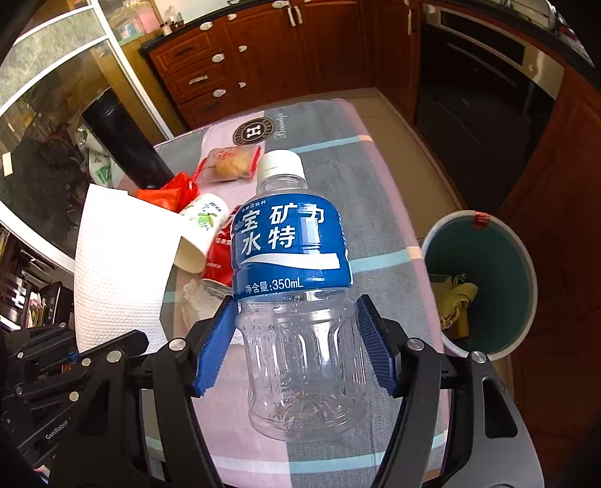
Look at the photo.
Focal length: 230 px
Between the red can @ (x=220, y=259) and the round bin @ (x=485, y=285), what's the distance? 0.472 m
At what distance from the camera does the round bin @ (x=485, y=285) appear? 0.342 m
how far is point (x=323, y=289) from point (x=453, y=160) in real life 0.866 m
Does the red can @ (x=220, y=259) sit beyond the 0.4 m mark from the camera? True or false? False
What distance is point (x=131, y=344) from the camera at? 0.109 m
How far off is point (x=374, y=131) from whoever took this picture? 1.062 m
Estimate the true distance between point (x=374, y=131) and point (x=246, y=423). 1.254 m
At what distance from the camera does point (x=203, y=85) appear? 1.058 m
